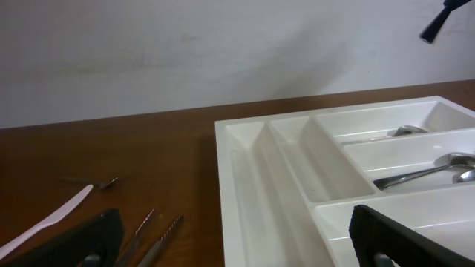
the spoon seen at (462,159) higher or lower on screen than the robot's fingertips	Higher
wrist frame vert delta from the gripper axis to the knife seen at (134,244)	Down: 17 cm
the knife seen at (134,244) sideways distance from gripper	Left: 12 cm
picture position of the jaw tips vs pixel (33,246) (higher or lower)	Higher
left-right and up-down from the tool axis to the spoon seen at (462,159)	Right: 34 cm; down: 12 cm
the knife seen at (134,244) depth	28 cm
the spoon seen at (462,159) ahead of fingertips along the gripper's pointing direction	24 cm
